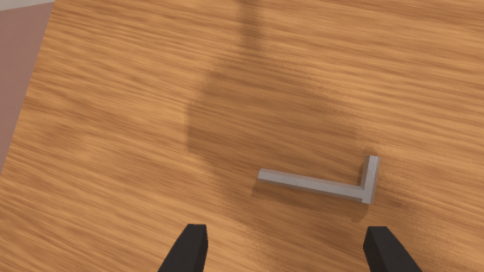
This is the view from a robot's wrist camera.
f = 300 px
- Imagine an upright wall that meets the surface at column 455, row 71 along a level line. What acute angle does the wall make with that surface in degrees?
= 90
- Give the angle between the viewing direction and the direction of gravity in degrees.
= 19
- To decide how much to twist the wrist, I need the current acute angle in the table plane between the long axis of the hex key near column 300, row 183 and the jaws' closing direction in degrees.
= 10
